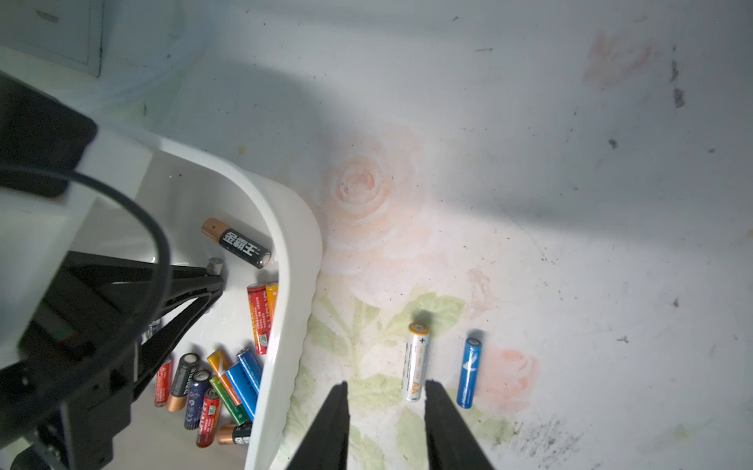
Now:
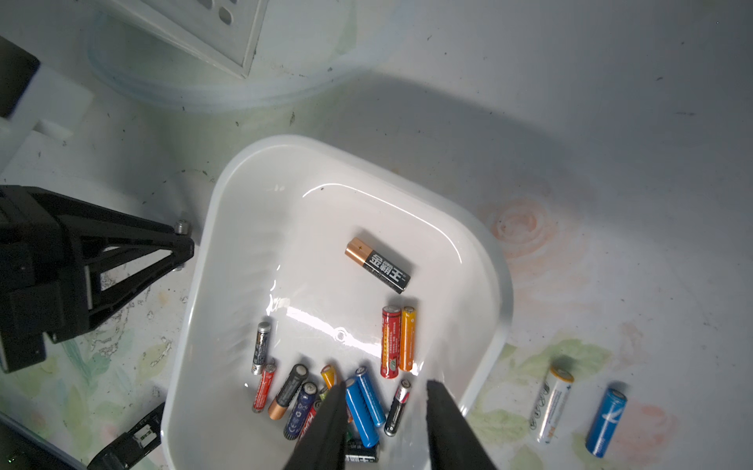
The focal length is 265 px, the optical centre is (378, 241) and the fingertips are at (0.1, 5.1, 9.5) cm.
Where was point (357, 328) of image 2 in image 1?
[236, 310]
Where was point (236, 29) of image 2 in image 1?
[65, 27]
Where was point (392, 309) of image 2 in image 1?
[258, 285]
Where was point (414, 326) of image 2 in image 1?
[275, 299]
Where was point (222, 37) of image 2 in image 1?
[47, 37]
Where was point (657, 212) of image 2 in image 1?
[478, 154]
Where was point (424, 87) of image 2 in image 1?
[252, 61]
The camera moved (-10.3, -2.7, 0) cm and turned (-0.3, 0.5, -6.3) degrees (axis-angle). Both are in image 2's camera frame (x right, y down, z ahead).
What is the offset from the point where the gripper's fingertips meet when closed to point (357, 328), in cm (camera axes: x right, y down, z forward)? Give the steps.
Same point in image 1: (236, 310)
Lens distortion: small
With the camera's turn undone = (236, 310) rotated by (0.3, -0.5, 6.3) degrees = (227, 293)
Parallax in x = 227 - 357 = -130 px
Pixels from centre = 227 - 378 = -151 px
Depth = (focal length × move right - pixels from centre × move ahead) / parallax = (265 × (-10.3) - (-151) × 0) / (-130) = (-2729.5 - 0) / (-130) = -2729.5 / (-130) = 21.0 cm
Right of the camera ≈ -1.7 cm
Down from the camera ≈ 6.5 cm
From the fingertips = (right, down, depth) - fingertips = (-1.7, 6.5, 21.0) - (0.1, 5.1, 9.5) = (-1.8, 1.4, 11.5) cm
Between the fingers? no
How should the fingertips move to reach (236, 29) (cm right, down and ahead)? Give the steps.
Same point in image 1: (65, 27)
Lens distortion: small
With the camera's turn undone = (65, 27) rotated by (0.3, -0.5, 6.3) degrees = (84, -11)
Parallax in x = 84 - 236 = -152 px
Pixels from centre = 84 - 378 = -294 px
Depth = (focal length × move right - pixels from centre × move ahead) / parallax = (265 × (-10.3) - (-294) × 0) / (-152) = (-2729.5 - 0) / (-152) = -2729.5 / (-152) = 18.0 cm
Right of the camera ≈ -9.7 cm
Down from the camera ≈ -13.5 cm
From the fingertips = (right, down, depth) - fingertips = (-9.7, -13.5, 18.0) - (0.1, 5.1, 9.5) = (-9.8, -18.6, 8.5) cm
Between the fingers? no
